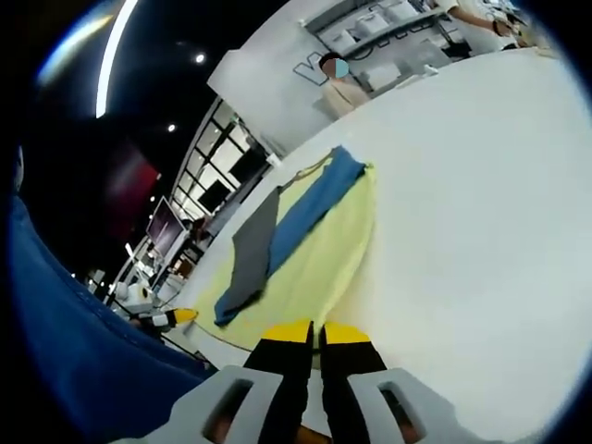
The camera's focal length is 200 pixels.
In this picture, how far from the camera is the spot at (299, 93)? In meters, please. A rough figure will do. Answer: Estimated at 2.29 meters.
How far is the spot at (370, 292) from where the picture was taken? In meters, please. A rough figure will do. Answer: Somewhere near 0.13 meters.
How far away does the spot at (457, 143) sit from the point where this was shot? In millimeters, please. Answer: It's roughly 158 millimeters from the lens.
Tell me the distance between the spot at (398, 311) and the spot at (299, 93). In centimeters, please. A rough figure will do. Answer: ~298 centimeters
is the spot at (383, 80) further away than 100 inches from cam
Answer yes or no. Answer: no
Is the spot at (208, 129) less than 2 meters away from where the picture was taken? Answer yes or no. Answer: no
